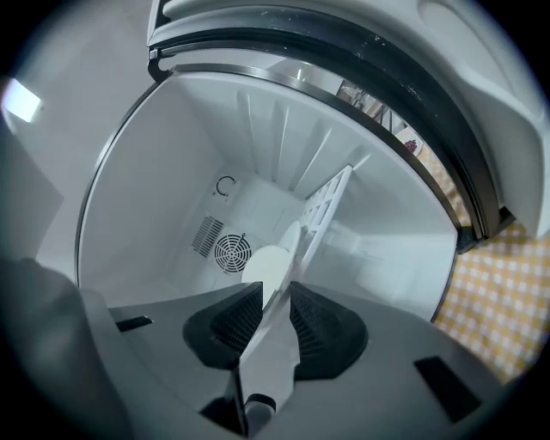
Compute the depth of the spot at pixel x=276, y=198 in camera coordinates.
(A) 0.980 m
(B) 1.832 m
(C) 0.281 m
(D) 0.525 m
(C) 0.281 m

Not the pixel distance, the real one: how far is the spot at pixel x=218, y=216 from the spot at pixel x=175, y=131?
(A) 0.058 m
(B) 0.182 m
(C) 0.103 m
(B) 0.182 m

Has the spot at pixel x=339, y=112 got more than 0.2 m of space between it and the camera?
(A) Yes
(B) No
(B) No

distance from camera to the spot at pixel x=198, y=136?
(A) 0.048 m
(B) 0.175 m
(C) 0.025 m
(D) 0.092 m
(B) 0.175 m

Tell me if the spot at pixel x=216, y=268 is beyond 0.46 m from the camera.
(A) No
(B) Yes
(A) No

What's the spatial distance between the spot at pixel x=190, y=216 and the spot at pixel x=276, y=198?
(A) 0.200 m
(B) 0.432 m
(C) 0.294 m
(D) 0.636 m
(A) 0.200 m

